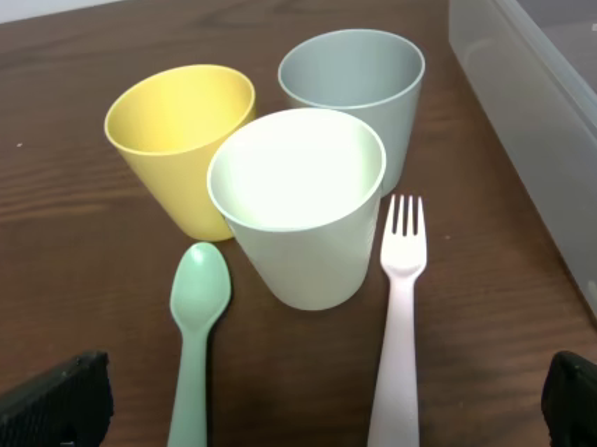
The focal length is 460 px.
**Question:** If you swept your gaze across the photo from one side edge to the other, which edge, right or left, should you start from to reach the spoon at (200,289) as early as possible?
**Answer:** left

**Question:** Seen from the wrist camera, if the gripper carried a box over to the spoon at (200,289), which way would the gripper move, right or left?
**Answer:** left

